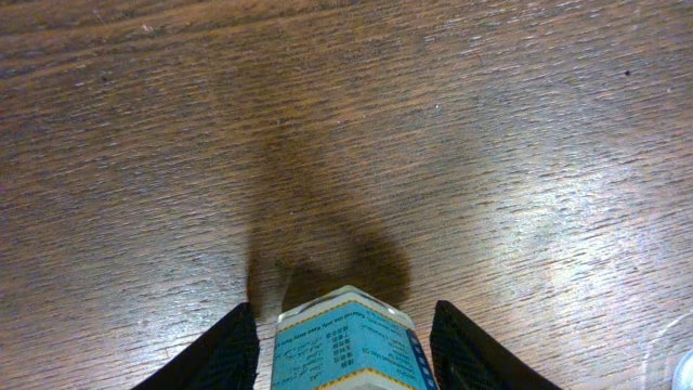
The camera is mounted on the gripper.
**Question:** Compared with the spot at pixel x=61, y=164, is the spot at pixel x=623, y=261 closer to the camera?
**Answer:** Nope

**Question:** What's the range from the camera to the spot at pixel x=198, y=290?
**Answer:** 9.8 cm

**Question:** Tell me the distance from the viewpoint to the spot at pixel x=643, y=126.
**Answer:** 9.3 cm

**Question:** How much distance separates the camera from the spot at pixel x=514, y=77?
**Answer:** 8.5 cm

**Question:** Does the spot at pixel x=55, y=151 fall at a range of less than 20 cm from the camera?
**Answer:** Yep

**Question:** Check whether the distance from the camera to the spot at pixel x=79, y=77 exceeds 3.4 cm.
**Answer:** Yep

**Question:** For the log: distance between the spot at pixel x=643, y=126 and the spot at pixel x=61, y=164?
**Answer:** 14.8 cm

